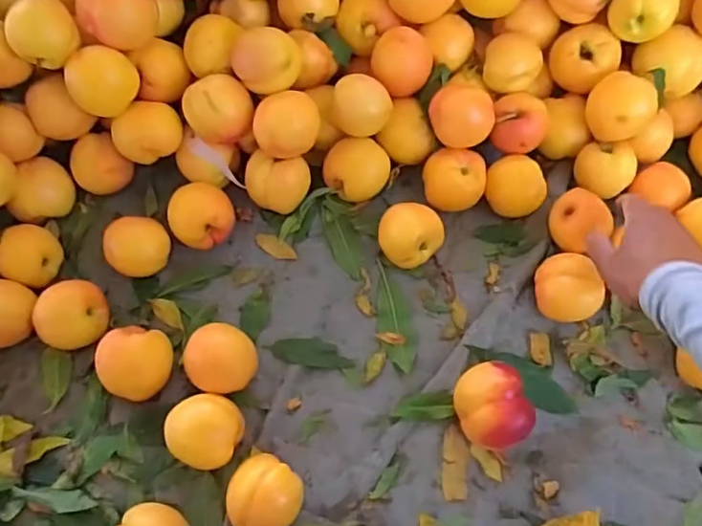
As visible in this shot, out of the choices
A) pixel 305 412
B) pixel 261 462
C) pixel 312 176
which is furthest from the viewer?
pixel 312 176

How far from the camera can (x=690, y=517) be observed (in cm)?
50.4

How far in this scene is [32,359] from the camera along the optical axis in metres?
0.567

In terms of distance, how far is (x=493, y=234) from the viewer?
0.610 metres

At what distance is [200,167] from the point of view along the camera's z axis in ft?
1.966

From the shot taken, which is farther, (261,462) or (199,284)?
(199,284)

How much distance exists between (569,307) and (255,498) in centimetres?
32.5

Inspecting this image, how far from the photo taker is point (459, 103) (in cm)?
56.1

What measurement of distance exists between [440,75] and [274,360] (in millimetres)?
328

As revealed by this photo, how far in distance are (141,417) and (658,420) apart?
47.0 centimetres

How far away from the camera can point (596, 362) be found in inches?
21.76

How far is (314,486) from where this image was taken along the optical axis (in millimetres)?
525

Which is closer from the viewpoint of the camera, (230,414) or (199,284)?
(230,414)

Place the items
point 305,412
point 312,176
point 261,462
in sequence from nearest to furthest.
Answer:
point 261,462, point 305,412, point 312,176

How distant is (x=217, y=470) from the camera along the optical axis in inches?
20.67

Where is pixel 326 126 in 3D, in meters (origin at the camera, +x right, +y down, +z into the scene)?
(-0.025, -0.138, 0.602)

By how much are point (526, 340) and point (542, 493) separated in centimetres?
13.5

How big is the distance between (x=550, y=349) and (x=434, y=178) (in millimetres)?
198

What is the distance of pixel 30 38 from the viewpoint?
1.668 ft

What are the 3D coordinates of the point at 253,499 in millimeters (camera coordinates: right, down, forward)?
(-78, 189, 475)

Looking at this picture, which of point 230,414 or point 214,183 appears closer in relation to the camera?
point 230,414

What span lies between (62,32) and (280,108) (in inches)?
7.89

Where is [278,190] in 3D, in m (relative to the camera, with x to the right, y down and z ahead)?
(-0.071, -0.071, 0.581)
